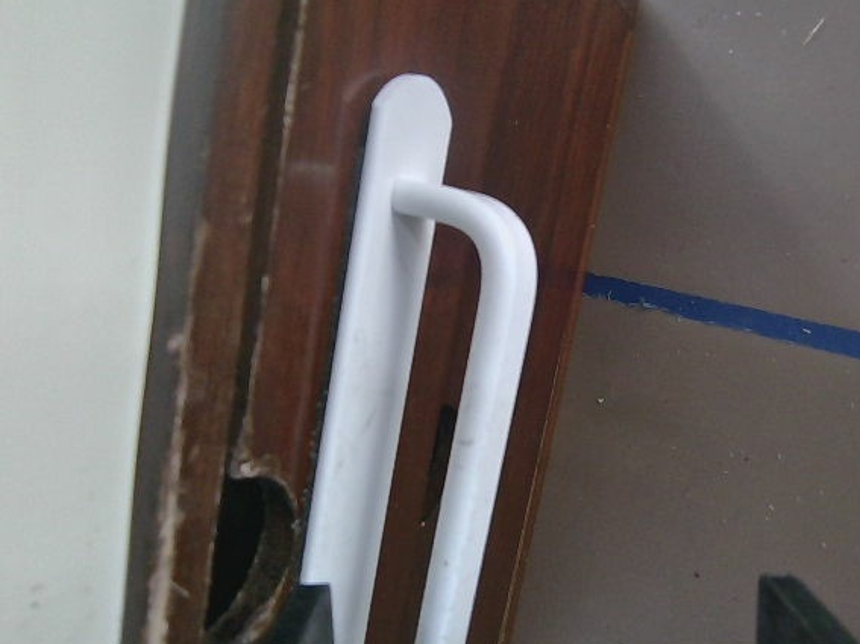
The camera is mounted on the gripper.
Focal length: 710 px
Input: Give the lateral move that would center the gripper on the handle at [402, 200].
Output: Left by 3.0 centimetres.
